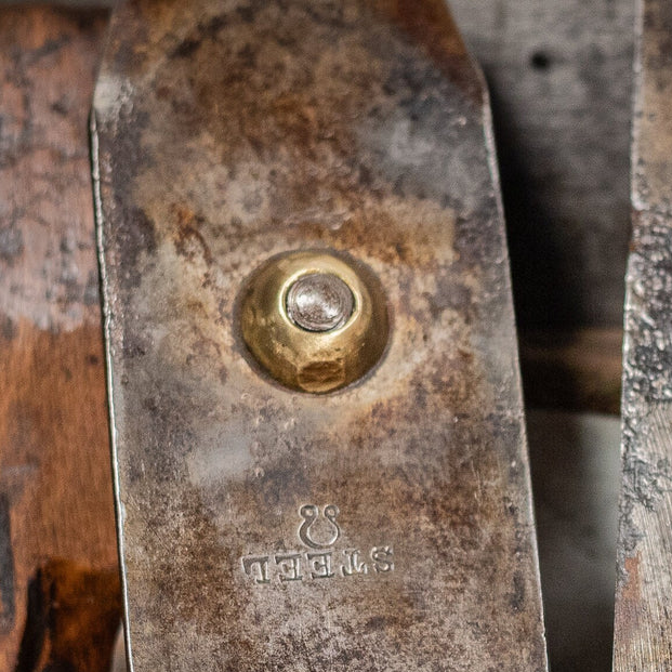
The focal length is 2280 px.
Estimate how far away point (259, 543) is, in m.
0.287
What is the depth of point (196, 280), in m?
0.289
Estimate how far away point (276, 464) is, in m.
0.288
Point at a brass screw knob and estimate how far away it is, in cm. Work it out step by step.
Pixel: (313, 319)
Opposite edges: (246, 288), (382, 352)
Apparent size = √((382 - 246)² + (352 - 288)²) = 150 px
True size ≈ 1.9 cm
Depth = focal length · true size / apparent size = 2280 · 1.9 / 150 = 28.9 cm
